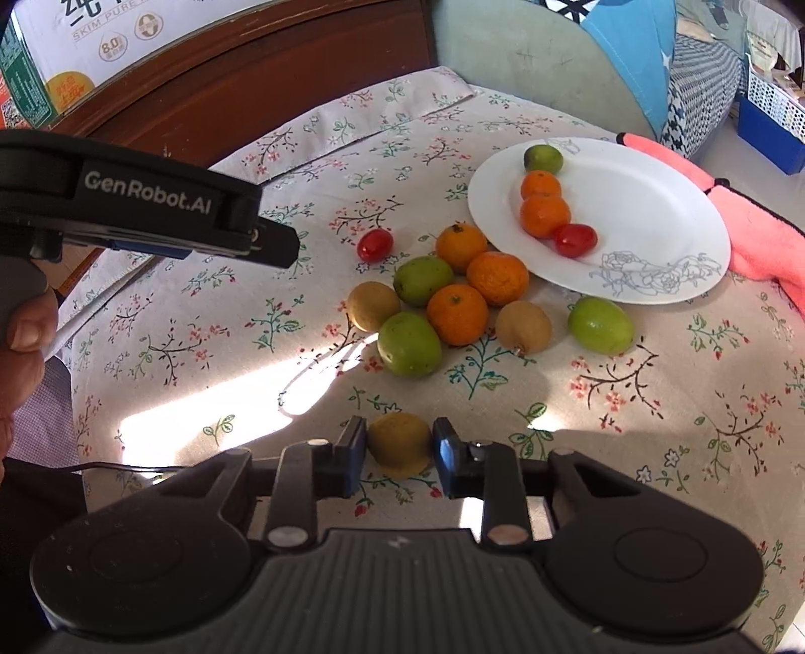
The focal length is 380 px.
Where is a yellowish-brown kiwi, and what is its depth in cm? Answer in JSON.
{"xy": [399, 444], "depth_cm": 12.9}
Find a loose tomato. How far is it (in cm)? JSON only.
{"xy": [374, 245], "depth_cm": 23.6}
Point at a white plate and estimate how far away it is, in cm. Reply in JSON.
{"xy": [654, 212], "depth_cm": 22.8}
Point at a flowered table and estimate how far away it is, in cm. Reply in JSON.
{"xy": [654, 403], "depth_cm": 15.9}
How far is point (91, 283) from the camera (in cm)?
27.2
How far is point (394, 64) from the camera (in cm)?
39.1
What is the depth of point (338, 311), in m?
0.226
